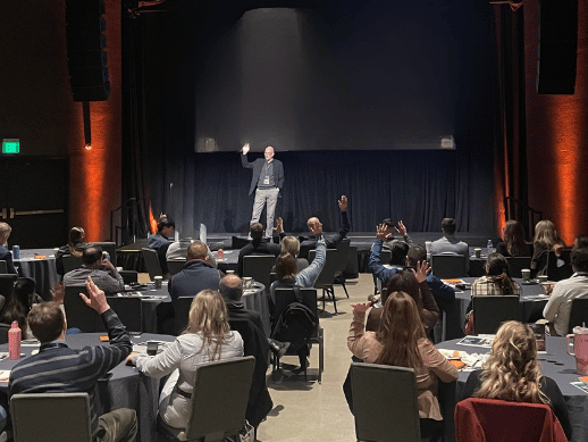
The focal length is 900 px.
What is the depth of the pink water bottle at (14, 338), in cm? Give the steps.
Opposite edges: (14, 321), (14, 360)
True size ≈ 22.7 cm
Size in pixels = 360 − 321 = 39 px
Distance from the camera = focal length × true size ÷ size in pixels = 900 × 22.7 ÷ 39 = 523.8 cm
